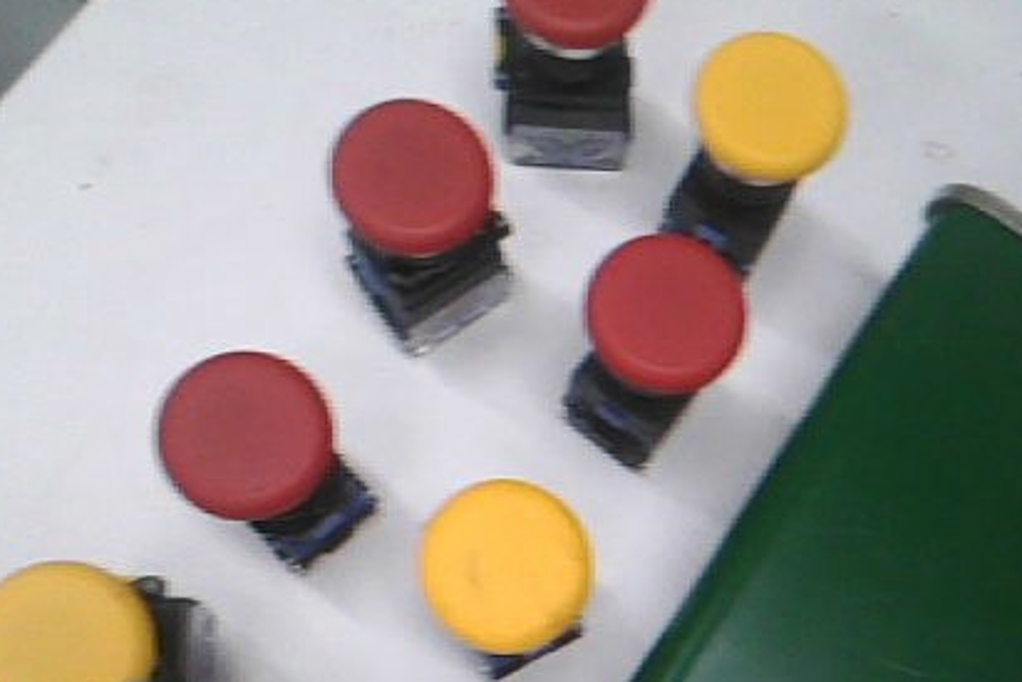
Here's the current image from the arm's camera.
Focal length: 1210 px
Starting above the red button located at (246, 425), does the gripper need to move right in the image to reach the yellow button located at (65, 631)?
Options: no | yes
no
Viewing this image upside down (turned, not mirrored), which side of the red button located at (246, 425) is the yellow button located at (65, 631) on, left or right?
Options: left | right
right
